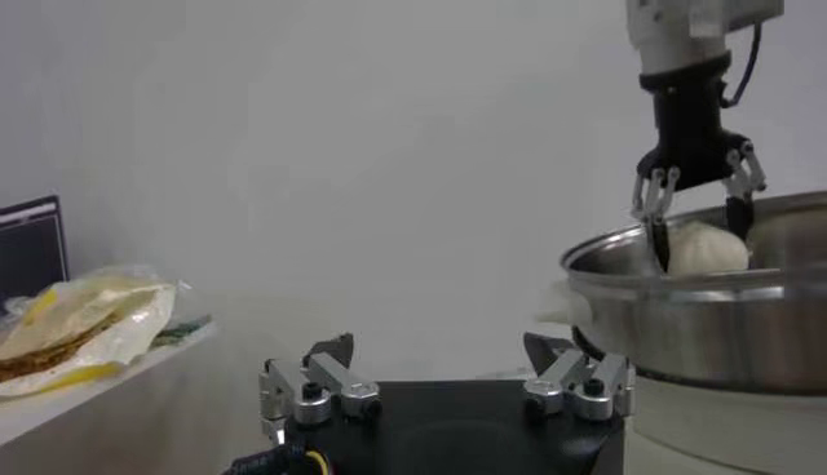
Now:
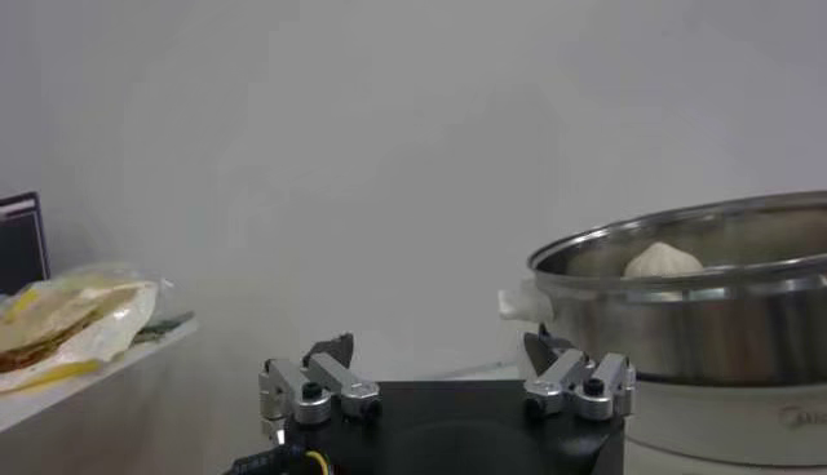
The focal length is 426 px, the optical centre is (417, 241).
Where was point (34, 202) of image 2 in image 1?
[54, 205]
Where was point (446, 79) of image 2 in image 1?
[465, 75]
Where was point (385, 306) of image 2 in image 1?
[404, 307]
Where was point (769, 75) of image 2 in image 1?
[805, 64]
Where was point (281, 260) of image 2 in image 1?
[298, 261]
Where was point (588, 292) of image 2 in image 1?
[629, 291]
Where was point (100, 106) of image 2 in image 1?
[118, 108]
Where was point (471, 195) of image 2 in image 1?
[491, 194]
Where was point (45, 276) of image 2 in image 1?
[65, 278]
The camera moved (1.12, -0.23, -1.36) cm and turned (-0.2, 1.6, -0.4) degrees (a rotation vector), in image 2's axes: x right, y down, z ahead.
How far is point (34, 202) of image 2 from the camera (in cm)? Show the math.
In image 1: (54, 205)
Lens distortion: small
Corrected for the turn = (54, 205) rotated by (0.2, -1.6, 0.4) degrees = (33, 200)
Shift in y = 200 - 202 = -2 px, too small to triangulate
Estimated depth ≈ 67.8 cm
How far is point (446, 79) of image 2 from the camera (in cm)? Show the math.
In image 1: (465, 75)
Lens distortion: small
Corrected for the turn = (465, 75) rotated by (0.2, -1.6, 0.4) degrees = (454, 74)
Shift in x = 454 - 446 = 8 px, too small to triangulate
Estimated depth ≈ 66.3 cm
